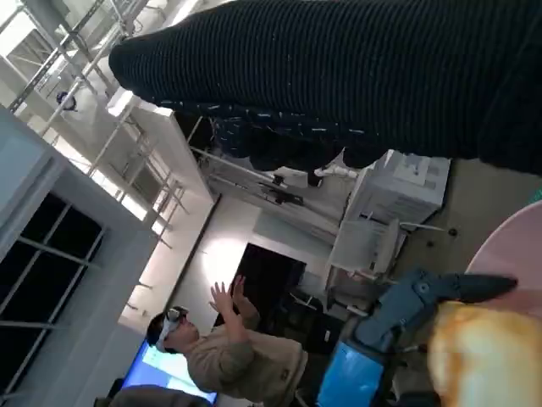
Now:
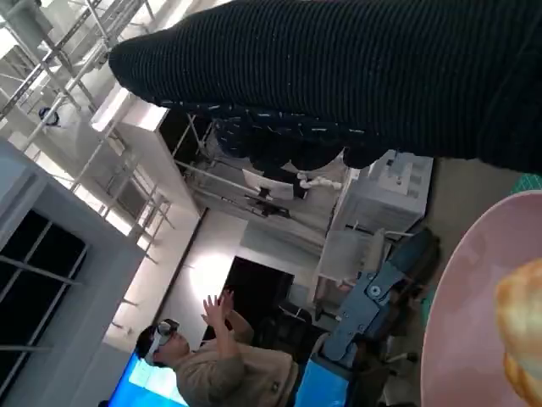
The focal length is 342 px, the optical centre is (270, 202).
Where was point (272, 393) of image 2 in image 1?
[281, 380]
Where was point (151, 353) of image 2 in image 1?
[161, 339]
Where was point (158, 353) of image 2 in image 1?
[168, 339]
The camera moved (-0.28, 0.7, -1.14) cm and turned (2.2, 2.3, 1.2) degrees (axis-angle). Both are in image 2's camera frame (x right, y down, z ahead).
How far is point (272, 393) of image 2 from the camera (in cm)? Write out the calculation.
In image 1: (281, 380)
Lens distortion: small
Without the rotation = (281, 380) rotated by (-2.2, -2.3, -1.2) degrees = (271, 397)
Parallax in y = 397 − 393 = 4 px, too small to triangulate
Depth ≈ 132.5 cm
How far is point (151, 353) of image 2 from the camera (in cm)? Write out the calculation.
In image 1: (161, 339)
Lens distortion: small
Without the rotation = (161, 339) rotated by (-2.2, -2.3, -1.2) degrees = (147, 359)
Parallax in y = 359 − 353 = 6 px, too small to triangulate
Depth ≈ 147.8 cm
